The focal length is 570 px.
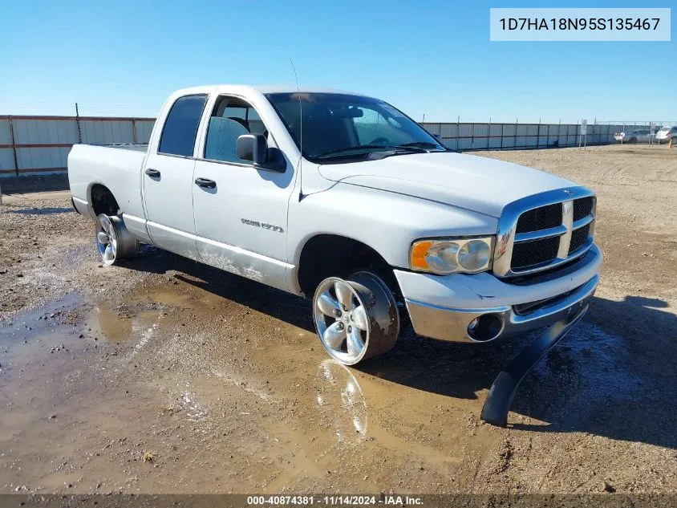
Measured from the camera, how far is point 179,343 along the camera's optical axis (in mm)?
4677

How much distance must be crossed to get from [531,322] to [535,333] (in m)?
1.39

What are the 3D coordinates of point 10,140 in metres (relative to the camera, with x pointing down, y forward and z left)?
(-3.49, 17.44, 10.05)

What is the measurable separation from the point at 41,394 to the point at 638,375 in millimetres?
4153

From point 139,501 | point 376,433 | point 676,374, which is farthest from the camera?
point 676,374

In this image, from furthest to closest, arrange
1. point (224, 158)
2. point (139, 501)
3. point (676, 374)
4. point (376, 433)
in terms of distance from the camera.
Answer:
point (224, 158)
point (676, 374)
point (376, 433)
point (139, 501)

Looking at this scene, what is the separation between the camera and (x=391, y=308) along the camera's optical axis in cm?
379

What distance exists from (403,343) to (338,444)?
5.25ft

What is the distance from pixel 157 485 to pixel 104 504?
0.25 meters

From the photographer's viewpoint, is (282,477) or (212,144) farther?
(212,144)

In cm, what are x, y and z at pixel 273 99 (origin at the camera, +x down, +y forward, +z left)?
(-128, 472, 53)

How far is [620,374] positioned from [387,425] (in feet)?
6.12

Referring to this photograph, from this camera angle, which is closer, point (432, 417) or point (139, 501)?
point (139, 501)

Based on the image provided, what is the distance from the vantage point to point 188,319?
206 inches

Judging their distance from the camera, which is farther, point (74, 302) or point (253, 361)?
point (74, 302)

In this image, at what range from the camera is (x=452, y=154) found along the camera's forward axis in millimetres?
4730

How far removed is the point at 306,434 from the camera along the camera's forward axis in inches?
131

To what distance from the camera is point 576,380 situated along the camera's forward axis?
3.99 m

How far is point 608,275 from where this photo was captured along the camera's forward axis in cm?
657

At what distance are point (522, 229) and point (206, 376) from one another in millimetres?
2391

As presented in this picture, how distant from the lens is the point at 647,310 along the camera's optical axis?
17.7 ft

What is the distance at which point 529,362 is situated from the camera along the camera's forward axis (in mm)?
3681

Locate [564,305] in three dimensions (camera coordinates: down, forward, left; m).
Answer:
(0.34, 3.80, -1.51)
